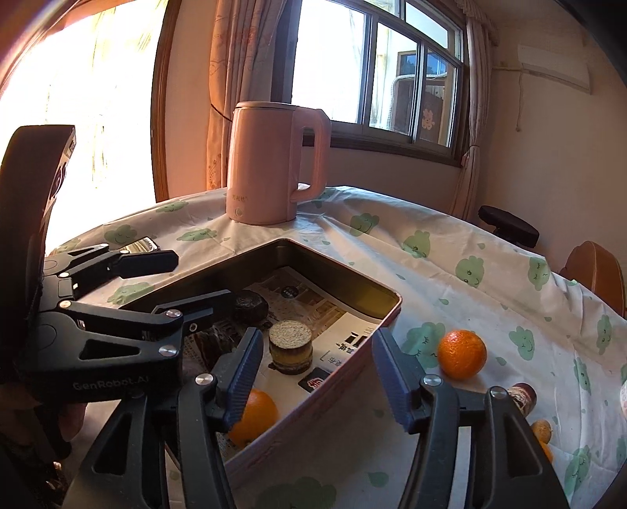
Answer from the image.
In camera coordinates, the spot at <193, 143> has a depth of thirty-two inches.
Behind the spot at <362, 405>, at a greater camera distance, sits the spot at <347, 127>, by forty-two inches.
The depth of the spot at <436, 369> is seven inches.
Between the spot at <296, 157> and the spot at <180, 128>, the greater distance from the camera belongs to the spot at <180, 128>.
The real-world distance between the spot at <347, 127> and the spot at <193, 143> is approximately thirty-four inches.
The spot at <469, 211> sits seventy-five inches from the camera.
